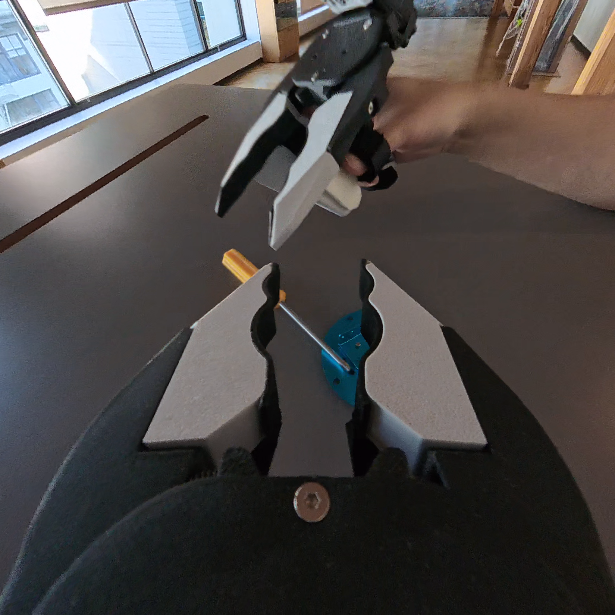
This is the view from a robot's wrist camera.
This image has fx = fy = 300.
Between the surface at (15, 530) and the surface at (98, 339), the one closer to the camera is the surface at (15, 530).
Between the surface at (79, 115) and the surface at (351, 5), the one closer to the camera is the surface at (351, 5).
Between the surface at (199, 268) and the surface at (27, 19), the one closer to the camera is the surface at (199, 268).
